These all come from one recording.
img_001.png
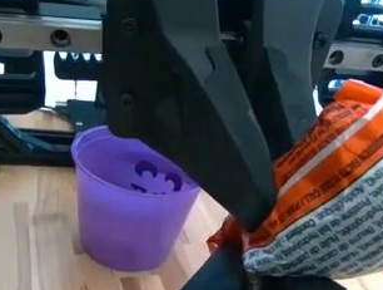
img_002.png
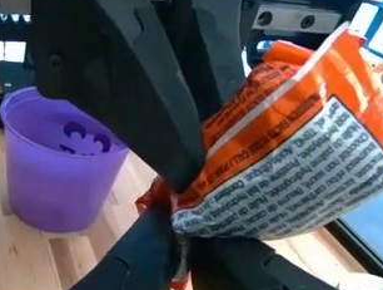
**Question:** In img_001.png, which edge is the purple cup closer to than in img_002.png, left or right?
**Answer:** Right.

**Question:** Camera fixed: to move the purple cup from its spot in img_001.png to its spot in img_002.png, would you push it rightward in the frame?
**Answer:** No.

